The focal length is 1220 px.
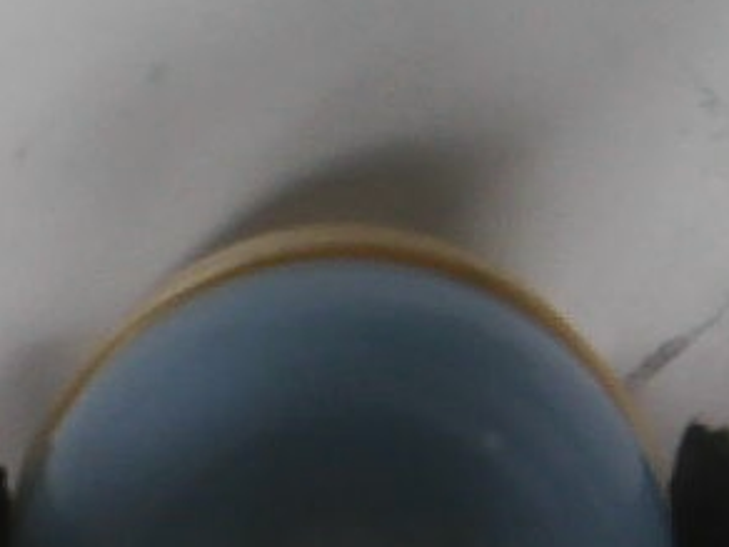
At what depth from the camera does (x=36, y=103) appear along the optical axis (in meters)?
0.15

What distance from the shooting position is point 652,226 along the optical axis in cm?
15.6

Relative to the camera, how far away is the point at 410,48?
154 millimetres

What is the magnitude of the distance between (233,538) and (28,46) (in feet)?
0.27

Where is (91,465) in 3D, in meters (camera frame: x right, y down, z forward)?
(-0.021, 0.015, 0.096)

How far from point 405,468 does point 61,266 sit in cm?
7.3

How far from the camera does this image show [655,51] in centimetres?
15.6

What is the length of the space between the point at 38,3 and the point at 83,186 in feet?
0.08

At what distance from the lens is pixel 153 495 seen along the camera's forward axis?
93 millimetres

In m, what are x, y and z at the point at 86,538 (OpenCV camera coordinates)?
(-0.021, 0.020, 0.095)

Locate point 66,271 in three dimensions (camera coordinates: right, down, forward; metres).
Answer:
(-0.037, 0.000, 0.151)

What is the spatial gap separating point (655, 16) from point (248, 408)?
0.09 metres

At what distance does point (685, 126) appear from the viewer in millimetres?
157

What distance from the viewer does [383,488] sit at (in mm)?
92

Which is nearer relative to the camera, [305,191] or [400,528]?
[400,528]

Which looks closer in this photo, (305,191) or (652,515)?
(652,515)

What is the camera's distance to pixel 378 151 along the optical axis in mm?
154

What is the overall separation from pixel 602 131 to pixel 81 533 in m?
0.09

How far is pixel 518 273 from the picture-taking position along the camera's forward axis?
15.5 cm

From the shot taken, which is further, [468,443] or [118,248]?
[118,248]

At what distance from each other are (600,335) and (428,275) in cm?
5.7
